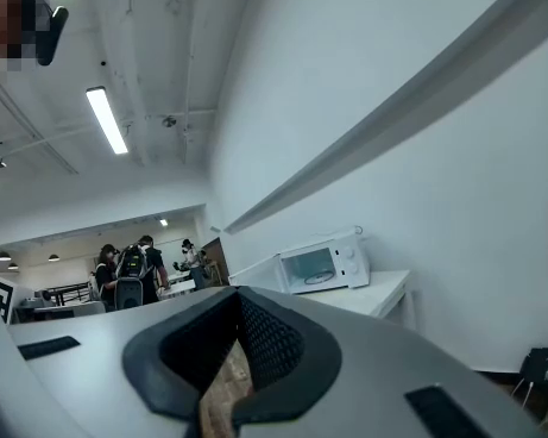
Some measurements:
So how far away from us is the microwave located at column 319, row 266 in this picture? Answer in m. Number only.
1.20
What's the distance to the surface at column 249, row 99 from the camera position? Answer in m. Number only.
1.46
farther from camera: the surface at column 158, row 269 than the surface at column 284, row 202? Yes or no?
Yes
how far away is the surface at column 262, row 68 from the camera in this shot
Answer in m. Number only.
1.15
